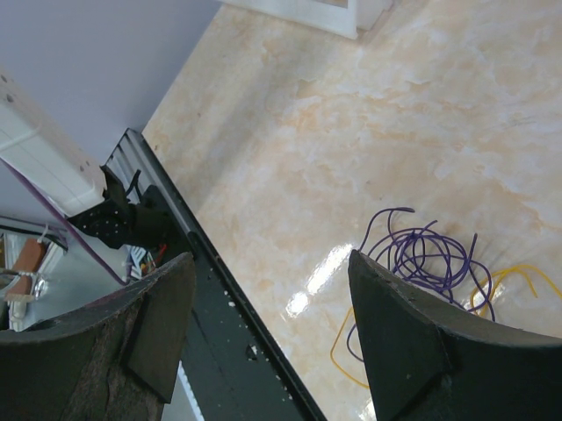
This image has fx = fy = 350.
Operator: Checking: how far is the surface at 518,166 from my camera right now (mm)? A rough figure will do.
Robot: 281 mm.
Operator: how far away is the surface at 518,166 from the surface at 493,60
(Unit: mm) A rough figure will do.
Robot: 109 mm.
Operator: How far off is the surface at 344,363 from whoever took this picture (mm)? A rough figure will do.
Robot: 326 mm.
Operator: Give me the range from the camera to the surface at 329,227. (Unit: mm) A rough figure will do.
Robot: 376 mm.
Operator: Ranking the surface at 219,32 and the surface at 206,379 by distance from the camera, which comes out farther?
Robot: The surface at 219,32.
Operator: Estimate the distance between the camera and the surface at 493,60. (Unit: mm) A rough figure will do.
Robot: 315 mm.
